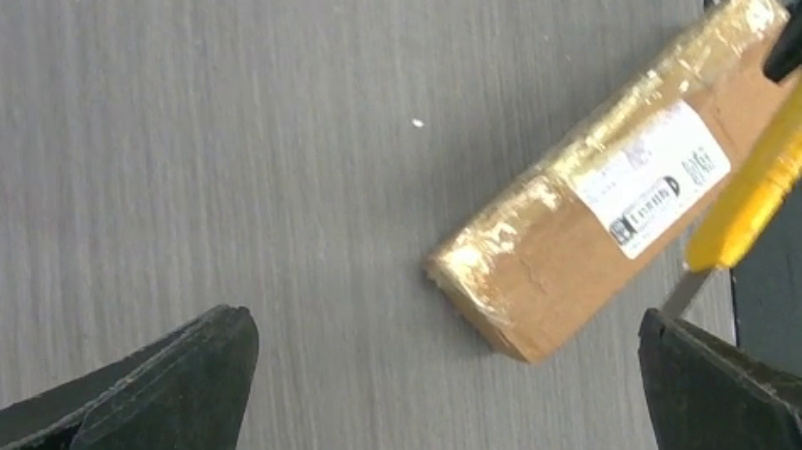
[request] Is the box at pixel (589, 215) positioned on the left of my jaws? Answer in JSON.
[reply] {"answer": false}
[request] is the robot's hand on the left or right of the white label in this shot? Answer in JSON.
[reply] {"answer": "left"}
